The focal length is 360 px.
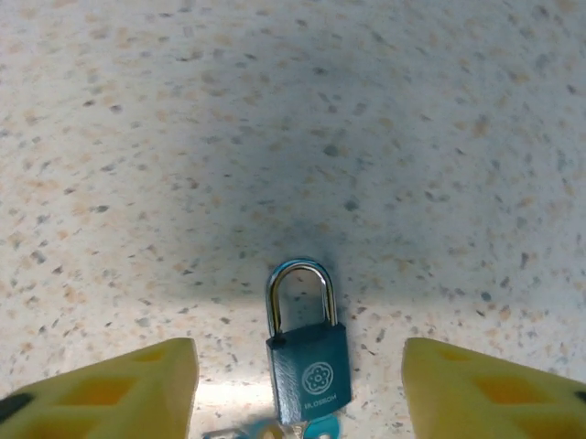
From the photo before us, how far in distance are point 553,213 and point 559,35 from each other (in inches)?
1.97

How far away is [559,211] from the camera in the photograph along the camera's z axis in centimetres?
10.6

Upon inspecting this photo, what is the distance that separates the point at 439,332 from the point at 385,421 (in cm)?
3.6

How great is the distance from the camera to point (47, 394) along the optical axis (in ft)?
0.21

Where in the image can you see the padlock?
(309,365)

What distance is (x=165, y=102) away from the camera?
0.11 meters

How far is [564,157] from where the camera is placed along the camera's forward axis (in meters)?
0.10

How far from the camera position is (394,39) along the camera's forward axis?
0.10m

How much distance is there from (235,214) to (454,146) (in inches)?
2.69

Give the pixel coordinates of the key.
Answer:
(311, 428)

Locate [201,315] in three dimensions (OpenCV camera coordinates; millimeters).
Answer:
(-30, 30, 116)

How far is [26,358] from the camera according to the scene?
12.2cm

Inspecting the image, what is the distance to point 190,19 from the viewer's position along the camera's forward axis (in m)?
0.10

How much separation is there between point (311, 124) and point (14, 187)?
0.10 m

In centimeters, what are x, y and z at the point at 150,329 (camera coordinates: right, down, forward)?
(-4.8, 3.5, 11.8)

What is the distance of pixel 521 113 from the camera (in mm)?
102
